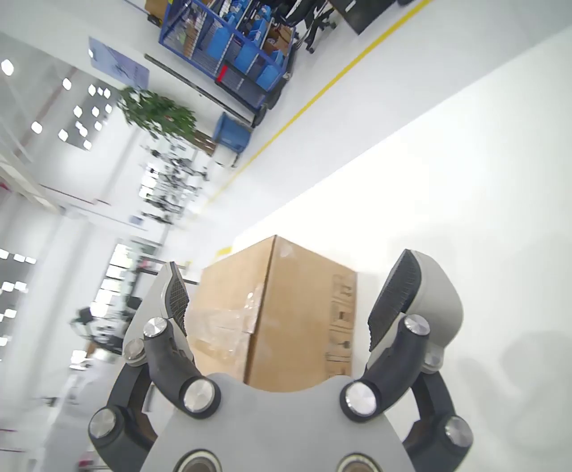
Question: Who's closer to the camera, the spot at pixel (518, 345) or the spot at pixel (115, 42)? Tell me briefly.
Answer: The spot at pixel (518, 345) is closest.

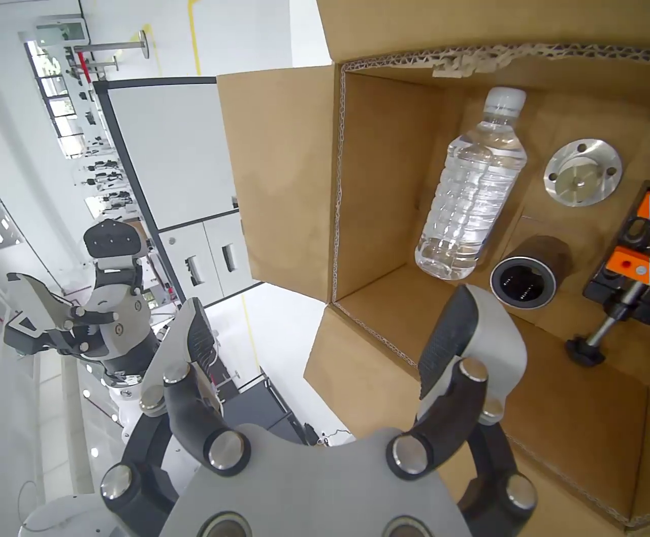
Question: Who's closer to the camera, the spot at pixel (432, 43) or the spot at pixel (310, 21)? Tell me briefly.
Answer: The spot at pixel (432, 43) is closest.

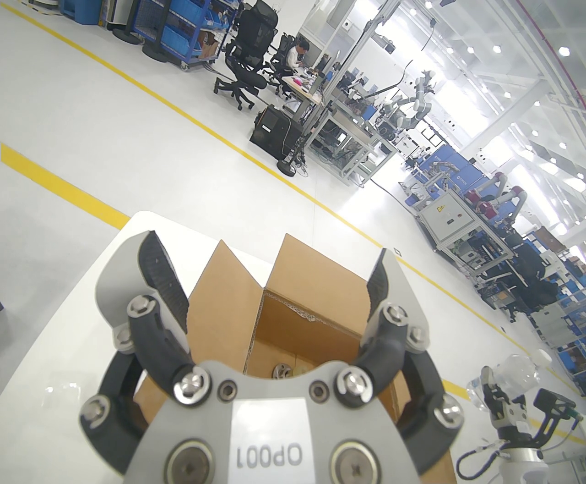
Question: Who's closer to the camera, the spot at pixel (111, 170) or the spot at pixel (260, 175)? Tell me briefly.
Answer: The spot at pixel (111, 170) is closest.

